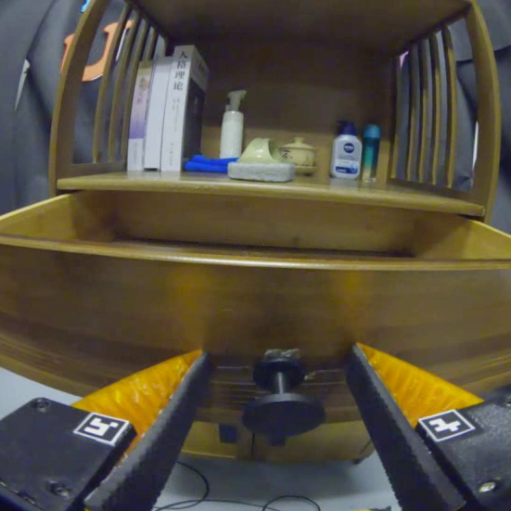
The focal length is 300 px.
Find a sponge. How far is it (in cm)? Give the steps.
Position in the image: (243, 171)
Opposite edges: (227, 171), (294, 172)
Apparent size = √((294 − 227)² + (172 − 171)²) = 67 px
True size ≈ 7.5 cm
Distance from the camera = focal length × true size / apparent size = 300 × 7.5 / 67 = 33.6 cm
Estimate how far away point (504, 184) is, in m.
0.711
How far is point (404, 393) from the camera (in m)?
0.092
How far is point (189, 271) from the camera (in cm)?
12.2
